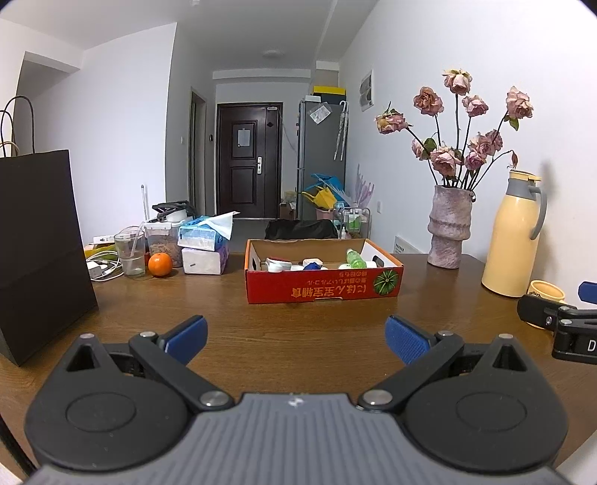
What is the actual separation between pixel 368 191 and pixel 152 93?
2461 mm

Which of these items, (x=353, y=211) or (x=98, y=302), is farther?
(x=353, y=211)

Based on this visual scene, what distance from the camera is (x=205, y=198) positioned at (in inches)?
171.45

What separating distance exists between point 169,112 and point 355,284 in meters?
2.92

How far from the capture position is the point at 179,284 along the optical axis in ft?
2.01

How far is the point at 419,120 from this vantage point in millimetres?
1368

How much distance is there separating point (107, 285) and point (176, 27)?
3118 mm

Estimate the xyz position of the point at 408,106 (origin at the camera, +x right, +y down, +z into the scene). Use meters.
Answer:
(0.697, -0.890, 1.492)

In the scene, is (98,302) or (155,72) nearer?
(98,302)

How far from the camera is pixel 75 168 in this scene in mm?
2451

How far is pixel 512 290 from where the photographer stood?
54.9 cm

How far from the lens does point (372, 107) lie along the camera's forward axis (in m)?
2.15

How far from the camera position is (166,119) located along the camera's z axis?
8.150ft

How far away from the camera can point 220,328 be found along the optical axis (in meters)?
0.46

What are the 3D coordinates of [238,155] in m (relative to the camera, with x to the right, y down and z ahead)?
(-1.062, -1.682, 4.749)

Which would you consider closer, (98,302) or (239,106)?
(98,302)

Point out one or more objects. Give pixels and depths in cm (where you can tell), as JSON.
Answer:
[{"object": "red cardboard box", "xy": [324, 290], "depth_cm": 55.4}, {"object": "black paper bag", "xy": [35, 254]}, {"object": "green bottle", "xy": [354, 257], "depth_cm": 60.2}, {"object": "glass", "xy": [130, 251]}]

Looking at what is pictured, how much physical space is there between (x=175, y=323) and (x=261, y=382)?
214mm
